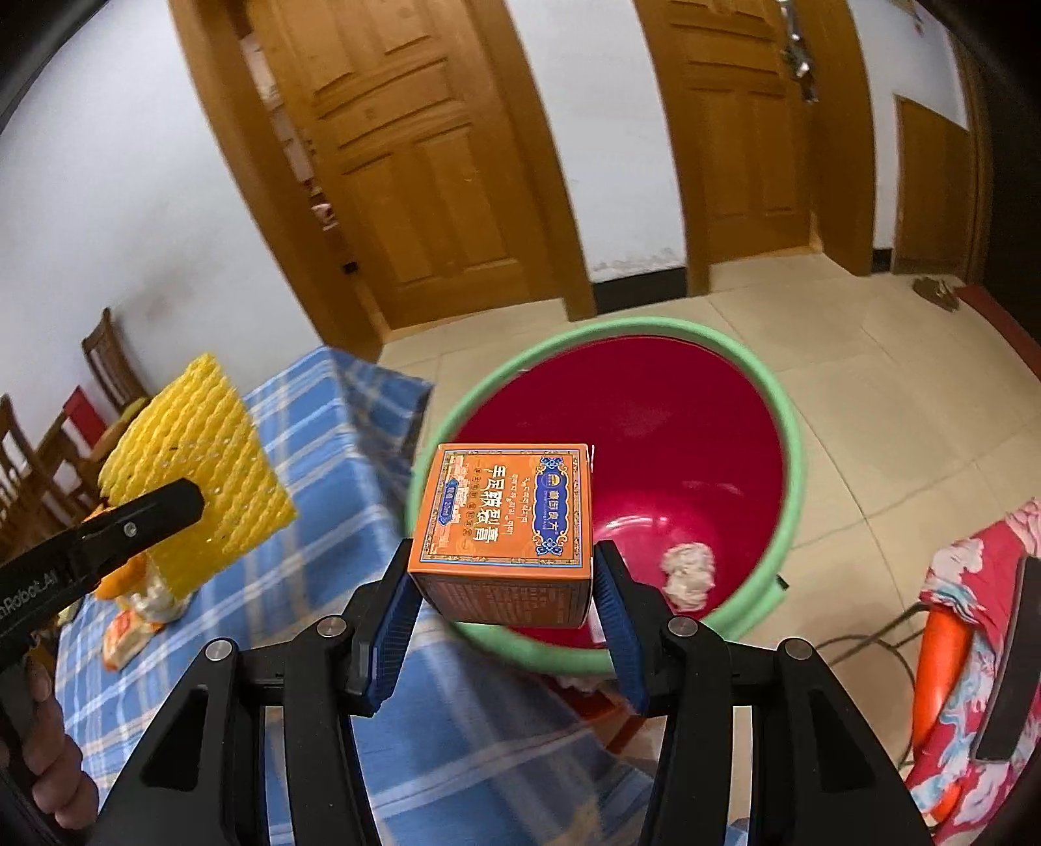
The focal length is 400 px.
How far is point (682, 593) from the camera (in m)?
0.350
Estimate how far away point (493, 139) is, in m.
1.059
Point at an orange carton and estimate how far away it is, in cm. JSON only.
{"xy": [504, 535], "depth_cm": 9.9}
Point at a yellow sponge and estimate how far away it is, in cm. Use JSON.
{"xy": [196, 433], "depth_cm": 12.6}
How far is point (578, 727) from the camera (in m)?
0.200
